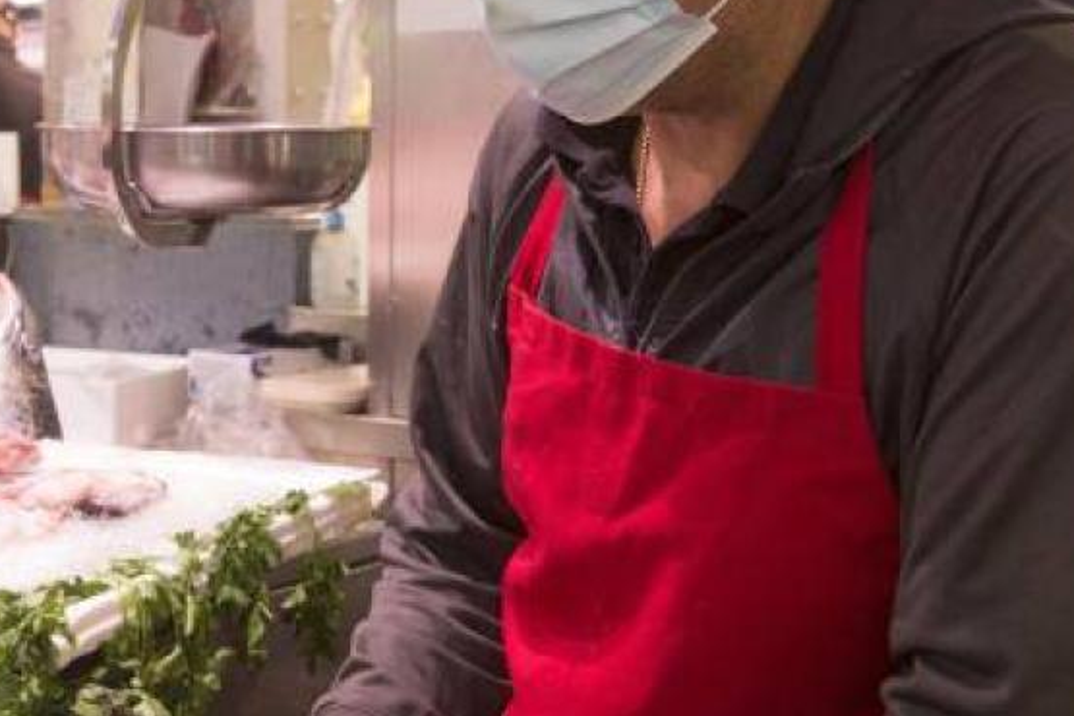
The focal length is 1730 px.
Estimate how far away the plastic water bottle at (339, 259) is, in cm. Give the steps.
Edges: (347, 203), (346, 312)
Physical size ≈ 25.2 cm
Apparent size = √((347 - 346)² + (312 - 203)²) = 109 px
Distance = focal length × physical size / apparent size = 1730 × 25.2 / 109 = 400.0 cm
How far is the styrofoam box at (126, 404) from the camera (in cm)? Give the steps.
Edges: (50, 388), (190, 399)
Physical size ≈ 22.6 cm
Apparent size = √((190 - 50)² + (399 - 388)²) = 140 px
Distance = focal length × physical size / apparent size = 1730 × 22.6 / 140 = 279.3 cm
